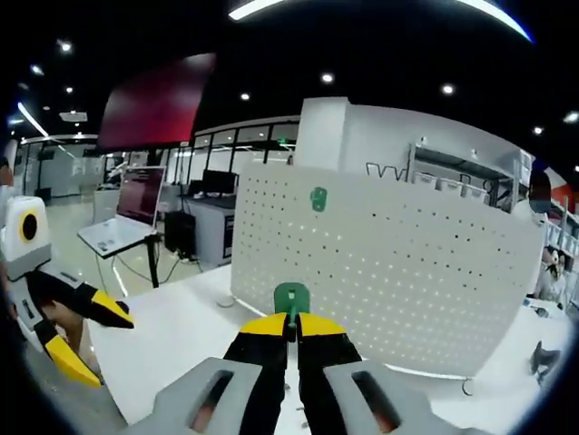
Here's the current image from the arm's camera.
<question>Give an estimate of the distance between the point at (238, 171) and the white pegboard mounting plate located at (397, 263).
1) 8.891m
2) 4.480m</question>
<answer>2</answer>
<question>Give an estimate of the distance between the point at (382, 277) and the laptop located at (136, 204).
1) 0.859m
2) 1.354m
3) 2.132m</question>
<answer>1</answer>
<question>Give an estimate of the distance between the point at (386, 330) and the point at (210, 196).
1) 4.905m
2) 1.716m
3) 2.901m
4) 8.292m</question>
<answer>3</answer>
